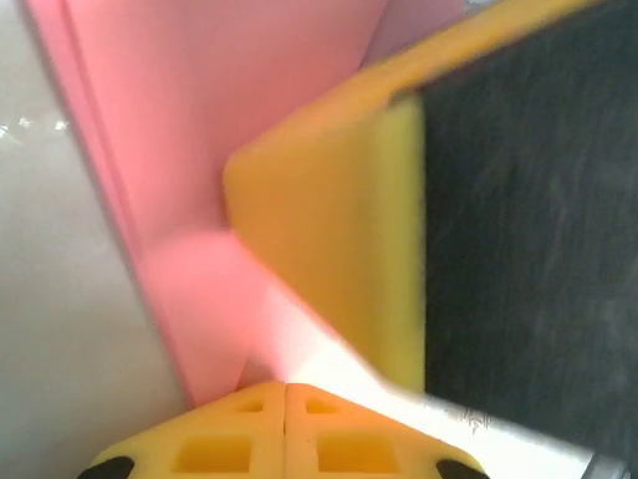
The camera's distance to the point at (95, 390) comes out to 6.9 centimeters.
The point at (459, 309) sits 4.9 centimeters from the camera.
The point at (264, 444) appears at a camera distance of 6.7 centimeters.
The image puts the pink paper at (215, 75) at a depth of 7.5 centimeters.
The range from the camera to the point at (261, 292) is 8.8 centimeters.
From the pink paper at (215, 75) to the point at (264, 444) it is 5.5 centimeters.
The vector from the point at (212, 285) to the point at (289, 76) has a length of 3.9 centimeters.
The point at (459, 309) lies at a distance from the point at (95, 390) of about 5.2 centimeters.
